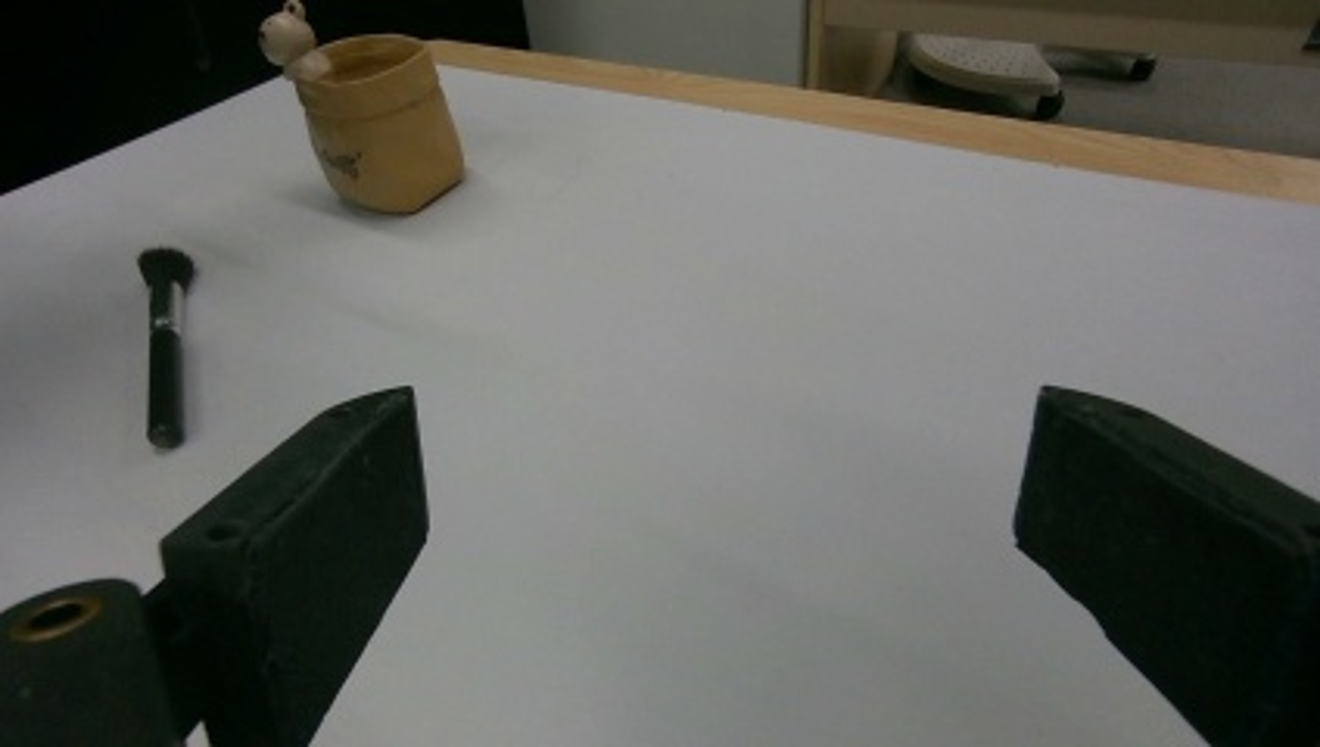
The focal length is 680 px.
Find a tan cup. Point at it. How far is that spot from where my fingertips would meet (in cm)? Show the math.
Where the fingertips would meet: pixel (712, 412), depth ≈ 11.2 cm
Tan cup: pixel (381, 132), depth ≈ 35.7 cm
Forward = object depth - fingertip depth = 35.7 - 11.2 = 24.5 cm
Right of the fingertips ≈ -15.6 cm
Down from the fingertips ≈ -13.4 cm
Distance = √(forward² + right² + down²) = √(24.5² + (-15.6)² + (-13.4)²) = 32.0 cm
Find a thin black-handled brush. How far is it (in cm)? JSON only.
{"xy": [166, 269], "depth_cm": 35.0}
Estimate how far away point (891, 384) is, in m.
0.257
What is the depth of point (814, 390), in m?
0.260
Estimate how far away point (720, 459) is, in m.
0.240
